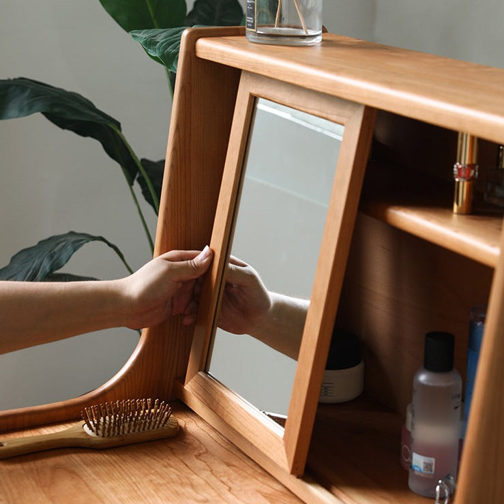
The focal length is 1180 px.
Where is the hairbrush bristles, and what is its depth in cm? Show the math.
Location: (126, 417)
Edge pixels: (84, 421), (170, 412)
Size in pixels = sqrt((170 - 84)^2 + (421 - 412)^2) = 86 px
Real size ≈ 9.3 cm
Distance = focal length * real size / size in pixels = 1180 * 9.3 / 86 = 127.6 cm
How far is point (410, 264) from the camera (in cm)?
122.1
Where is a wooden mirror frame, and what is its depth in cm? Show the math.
Location: (322, 292)
Edge pixels: (251, 453), (311, 91)
Size in pixels = sqrt((311 - 251)^2 + (453 - 91)^2) = 367 px
Real size ≈ 35.7 cm
Distance = focal length * real size / size in pixels = 1180 * 35.7 / 367 = 114.8 cm
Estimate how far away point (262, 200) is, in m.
1.229
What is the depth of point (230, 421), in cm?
124.3
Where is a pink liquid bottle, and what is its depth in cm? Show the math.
Location: (435, 417)
Edge pixels: (430, 496), (442, 332)
Size in pixels = sqrt((442 - 430)^2 + (496 - 332)^2) = 164 px
Real size ≈ 15.1 cm
Distance = focal length * real size / size in pixels = 1180 * 15.1 / 164 = 108.6 cm
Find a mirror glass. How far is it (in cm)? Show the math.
Location: (275, 243)
Edge pixels: (250, 401), (297, 112)
Size in pixels = sqrt((297 - 250)^2 + (401 - 112)^2) = 293 px
Real size ≈ 30.0 cm
Distance = focal length * real size / size in pixels = 1180 * 30.0 / 293 = 120.8 cm
